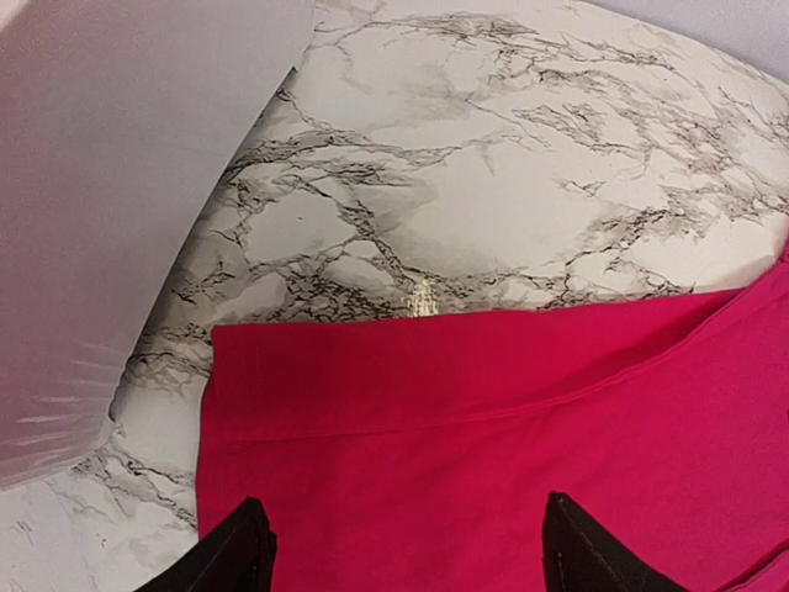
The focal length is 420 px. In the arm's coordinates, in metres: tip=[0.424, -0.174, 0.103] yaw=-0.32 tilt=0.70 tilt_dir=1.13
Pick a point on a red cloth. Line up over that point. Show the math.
Red cloth: pixel (403, 449)
Going straight down, the gripper lands at: (386, 470)
Error right in the picture ≈ 0.007 m
Error up in the picture ≈ 0.010 m
Picture right, in the arm's axes = (cos(yaw), sin(yaw)) = (cos(-0.32), sin(-0.32)) = (0.949, -0.315)
Picture up, in the arm's axes = (-sin(yaw), cos(yaw)) = (0.315, 0.949)
Move = error right × picture right + error up × picture up = 0.007 × (0.949, -0.315) + 0.010 × (0.315, 0.949) = (0.010, 0.007) m
Target = tip + move = (0.424, -0.174) + (0.010, 0.007) = (0.434, -0.167) m
Length of the move = √(0.010² + 0.007²) = 0.012 m
Lined up to begin with (within 0.02 m)? 0.012 < 0.02, so yes
